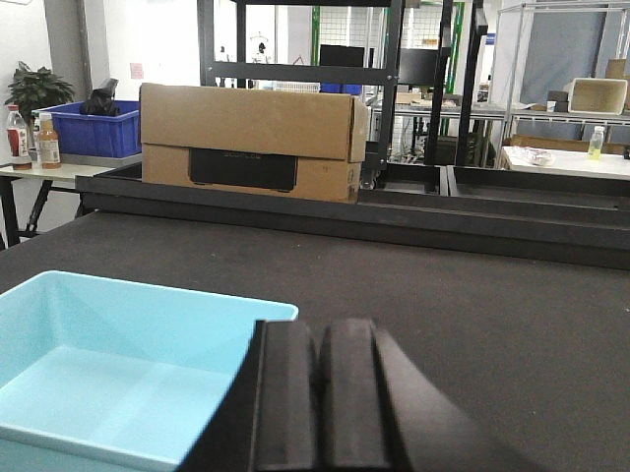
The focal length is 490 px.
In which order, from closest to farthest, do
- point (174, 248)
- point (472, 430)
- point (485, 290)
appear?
point (472, 430), point (485, 290), point (174, 248)

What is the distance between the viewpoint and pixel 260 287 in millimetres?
803

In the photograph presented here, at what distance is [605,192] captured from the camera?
1.737 m

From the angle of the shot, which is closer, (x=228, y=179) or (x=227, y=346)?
(x=227, y=346)

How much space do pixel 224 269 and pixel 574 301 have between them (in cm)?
58.1

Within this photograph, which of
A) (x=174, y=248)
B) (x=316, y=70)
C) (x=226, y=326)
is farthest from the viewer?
(x=316, y=70)

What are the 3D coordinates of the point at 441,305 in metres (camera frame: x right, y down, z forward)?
(0.200, 0.133, 0.765)

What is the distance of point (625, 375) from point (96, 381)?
62.6 centimetres

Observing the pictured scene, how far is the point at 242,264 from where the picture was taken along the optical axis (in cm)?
89.5

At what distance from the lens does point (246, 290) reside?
0.793m

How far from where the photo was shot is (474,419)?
52.0cm

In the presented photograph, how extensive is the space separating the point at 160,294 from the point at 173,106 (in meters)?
0.604

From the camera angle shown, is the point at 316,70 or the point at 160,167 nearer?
the point at 160,167

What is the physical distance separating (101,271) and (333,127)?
0.519 meters

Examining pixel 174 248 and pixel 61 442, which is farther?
pixel 174 248

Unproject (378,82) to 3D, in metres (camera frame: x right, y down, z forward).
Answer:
(0.212, -0.454, 1.600)

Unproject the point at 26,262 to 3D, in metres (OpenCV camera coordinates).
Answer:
(-0.517, 0.075, 0.886)

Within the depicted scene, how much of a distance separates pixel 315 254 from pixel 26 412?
550 mm

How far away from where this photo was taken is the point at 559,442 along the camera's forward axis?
19.38 inches

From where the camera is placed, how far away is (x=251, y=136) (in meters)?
1.042

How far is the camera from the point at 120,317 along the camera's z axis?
23.28 inches

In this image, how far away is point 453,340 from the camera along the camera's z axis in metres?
0.667

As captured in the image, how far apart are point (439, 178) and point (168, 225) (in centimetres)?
115.5
